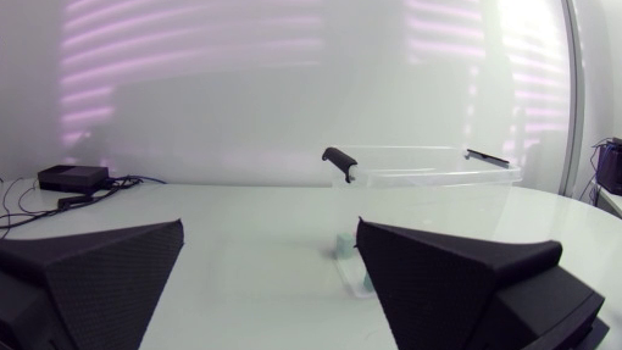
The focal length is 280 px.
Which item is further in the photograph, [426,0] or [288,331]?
[426,0]

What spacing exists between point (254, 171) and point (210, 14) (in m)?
0.489

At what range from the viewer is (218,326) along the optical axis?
27.6 cm

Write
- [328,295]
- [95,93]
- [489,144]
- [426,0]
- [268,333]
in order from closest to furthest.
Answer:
[268,333], [328,295], [95,93], [426,0], [489,144]

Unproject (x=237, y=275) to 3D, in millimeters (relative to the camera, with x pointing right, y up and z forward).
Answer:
(-105, -150, 381)

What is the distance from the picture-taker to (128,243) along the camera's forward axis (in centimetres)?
6.1

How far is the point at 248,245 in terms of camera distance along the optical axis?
466 mm

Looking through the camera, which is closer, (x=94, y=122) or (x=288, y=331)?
(x=288, y=331)

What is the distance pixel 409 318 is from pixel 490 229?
0.394 m

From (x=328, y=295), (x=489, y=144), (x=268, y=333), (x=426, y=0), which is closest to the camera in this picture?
(x=268, y=333)

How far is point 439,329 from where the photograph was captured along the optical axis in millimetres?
59

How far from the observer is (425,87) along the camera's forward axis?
31.53 inches

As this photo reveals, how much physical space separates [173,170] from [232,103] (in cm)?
27.6

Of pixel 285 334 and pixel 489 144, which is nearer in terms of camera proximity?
pixel 285 334

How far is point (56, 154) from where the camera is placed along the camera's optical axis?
0.688m

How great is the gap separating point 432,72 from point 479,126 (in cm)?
28.0

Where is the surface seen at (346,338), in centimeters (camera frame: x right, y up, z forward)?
(4.7, -18.7, 27.6)

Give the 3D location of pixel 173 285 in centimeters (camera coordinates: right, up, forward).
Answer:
(-18.6, -16.0, 33.1)

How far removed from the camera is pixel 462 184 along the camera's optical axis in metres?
0.298

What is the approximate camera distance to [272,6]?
2.233ft

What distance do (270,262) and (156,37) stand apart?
2.331ft

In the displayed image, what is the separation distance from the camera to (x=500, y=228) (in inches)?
21.40

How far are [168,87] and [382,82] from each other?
2.087ft
